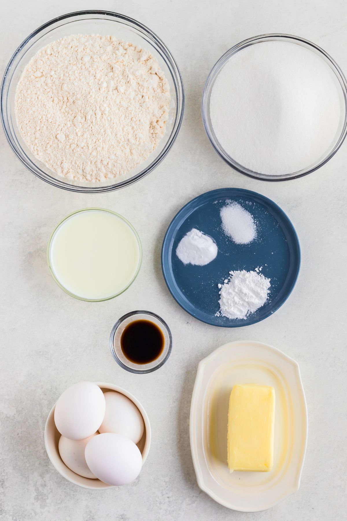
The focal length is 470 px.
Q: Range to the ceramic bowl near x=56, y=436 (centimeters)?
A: 44 centimeters
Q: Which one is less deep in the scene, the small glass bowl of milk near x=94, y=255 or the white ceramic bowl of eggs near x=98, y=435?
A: The white ceramic bowl of eggs
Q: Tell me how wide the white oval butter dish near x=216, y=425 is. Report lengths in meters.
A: 0.12 meters
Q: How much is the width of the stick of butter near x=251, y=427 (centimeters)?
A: 4 centimeters
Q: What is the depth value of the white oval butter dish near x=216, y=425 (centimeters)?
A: 47 centimeters
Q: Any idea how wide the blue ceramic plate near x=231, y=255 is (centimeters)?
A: 14 centimeters
